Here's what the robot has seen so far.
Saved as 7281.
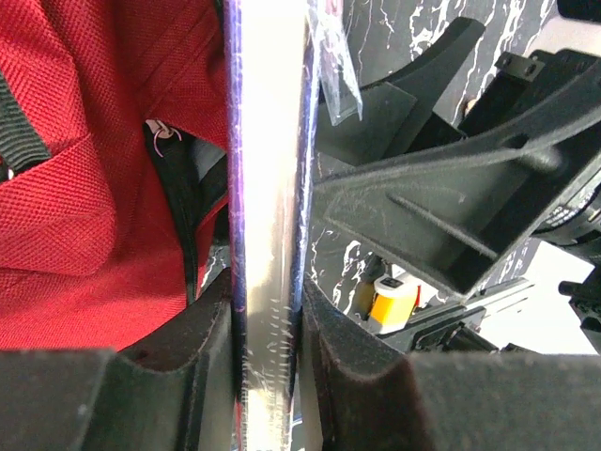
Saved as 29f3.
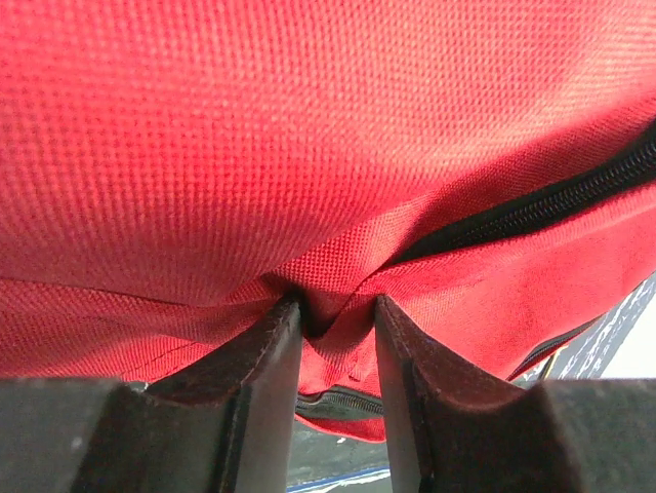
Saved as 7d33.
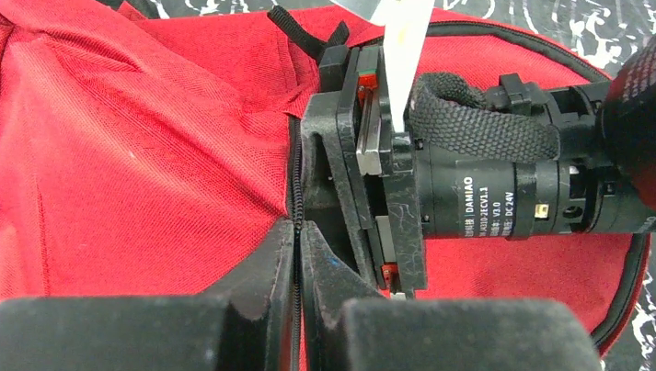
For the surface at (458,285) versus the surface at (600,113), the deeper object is the surface at (458,285).
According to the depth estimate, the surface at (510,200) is 144 mm from the camera.
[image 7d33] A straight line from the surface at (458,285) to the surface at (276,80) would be 175 mm long.
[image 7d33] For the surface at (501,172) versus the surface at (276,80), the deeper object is the surface at (276,80).
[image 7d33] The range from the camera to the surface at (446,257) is 264 mm.
